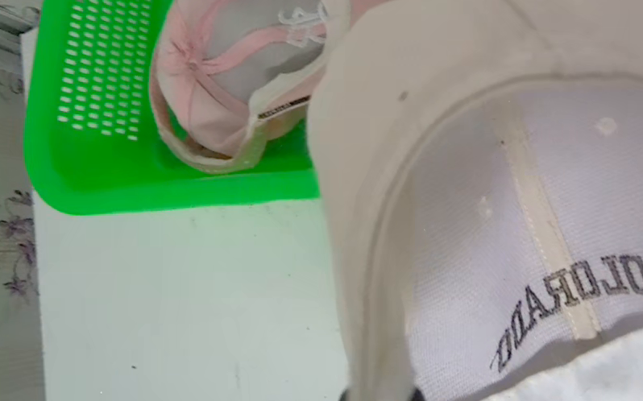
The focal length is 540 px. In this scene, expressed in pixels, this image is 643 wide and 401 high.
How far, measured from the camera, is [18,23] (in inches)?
24.93

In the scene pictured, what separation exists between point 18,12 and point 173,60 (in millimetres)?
291

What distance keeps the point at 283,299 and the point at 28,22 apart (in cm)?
44.8

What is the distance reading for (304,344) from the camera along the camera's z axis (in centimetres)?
42.2

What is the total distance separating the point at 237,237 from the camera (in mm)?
457

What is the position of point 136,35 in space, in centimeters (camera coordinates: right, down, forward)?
(-16.4, -14.3, 49.7)

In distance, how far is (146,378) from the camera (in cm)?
48.1

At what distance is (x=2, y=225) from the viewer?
596 mm

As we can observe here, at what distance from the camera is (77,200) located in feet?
1.33

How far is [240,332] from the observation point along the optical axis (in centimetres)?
44.7

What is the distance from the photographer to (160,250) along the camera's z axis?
0.49m

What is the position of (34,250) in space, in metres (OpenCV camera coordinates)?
(-0.291, 0.042, 0.616)

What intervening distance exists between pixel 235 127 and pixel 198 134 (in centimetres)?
3.0

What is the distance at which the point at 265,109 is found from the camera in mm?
380

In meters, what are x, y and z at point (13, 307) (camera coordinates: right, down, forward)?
(-0.290, 0.089, 0.584)

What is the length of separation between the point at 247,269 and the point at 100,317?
0.15m
